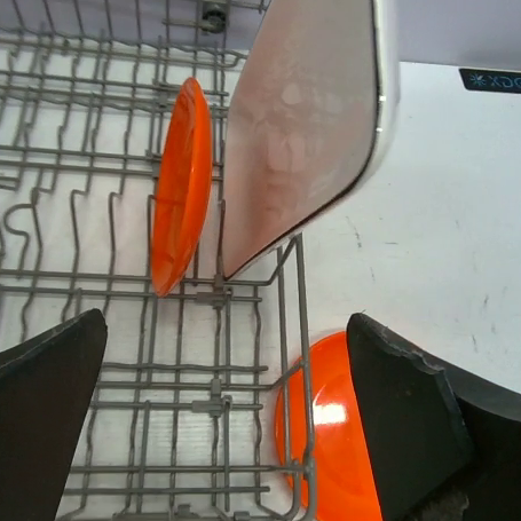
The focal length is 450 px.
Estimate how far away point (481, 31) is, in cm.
48.8
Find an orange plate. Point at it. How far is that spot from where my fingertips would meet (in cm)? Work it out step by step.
Where the fingertips would meet: at (225, 324), depth ≈ 14.9 cm
Orange plate: at (183, 184), depth ≈ 27.0 cm
Forward = object depth − fingertip depth = 27.0 − 14.9 = 12.1 cm
Right of the fingertips ≈ -3.0 cm
Down from the fingertips ≈ -7.0 cm
Distance = √(forward² + right² + down²) = √(12.1² + (-3.0)² + (-7.0)²) = 14.3 cm
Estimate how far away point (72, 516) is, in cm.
29.1
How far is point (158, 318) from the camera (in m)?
0.352
